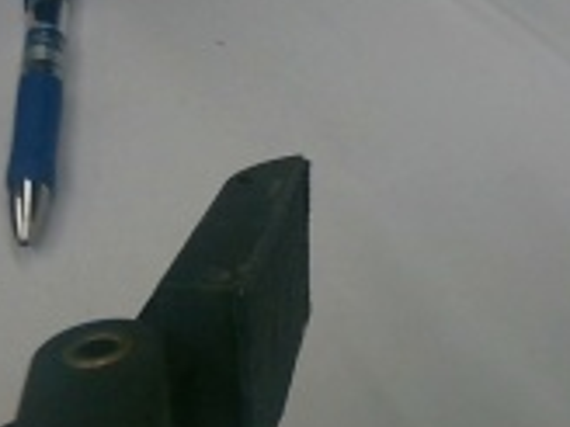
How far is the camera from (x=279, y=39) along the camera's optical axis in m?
0.232

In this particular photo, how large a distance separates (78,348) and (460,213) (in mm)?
129

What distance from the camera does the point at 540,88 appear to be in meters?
0.204

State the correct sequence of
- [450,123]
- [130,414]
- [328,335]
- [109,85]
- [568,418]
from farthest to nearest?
1. [109,85]
2. [450,123]
3. [328,335]
4. [568,418]
5. [130,414]

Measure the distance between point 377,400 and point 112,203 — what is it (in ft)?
0.289

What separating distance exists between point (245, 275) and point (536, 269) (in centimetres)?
11.7

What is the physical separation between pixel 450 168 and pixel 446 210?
0.53 inches

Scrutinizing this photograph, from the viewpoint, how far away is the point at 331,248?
18.7cm

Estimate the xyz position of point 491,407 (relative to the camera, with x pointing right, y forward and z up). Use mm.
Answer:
(44, 157, -41)

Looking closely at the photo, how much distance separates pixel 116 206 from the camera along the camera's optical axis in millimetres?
204

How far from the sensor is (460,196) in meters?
0.188

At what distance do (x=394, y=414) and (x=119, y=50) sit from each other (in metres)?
0.142

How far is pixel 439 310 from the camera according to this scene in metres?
0.172

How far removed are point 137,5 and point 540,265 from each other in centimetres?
15.4

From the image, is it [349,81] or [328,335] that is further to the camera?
[349,81]

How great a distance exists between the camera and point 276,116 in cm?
21.4

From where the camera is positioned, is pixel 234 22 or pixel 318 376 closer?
pixel 318 376

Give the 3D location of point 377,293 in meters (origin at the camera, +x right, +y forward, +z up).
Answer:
(0.022, 0.177, -0.019)

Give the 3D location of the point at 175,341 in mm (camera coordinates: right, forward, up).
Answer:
(-10, 75, -12)

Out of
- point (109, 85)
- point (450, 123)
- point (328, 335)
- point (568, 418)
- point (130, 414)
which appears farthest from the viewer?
point (109, 85)

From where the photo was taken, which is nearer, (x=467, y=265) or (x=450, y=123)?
(x=467, y=265)

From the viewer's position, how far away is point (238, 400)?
7.5 cm

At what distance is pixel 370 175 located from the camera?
0.646ft
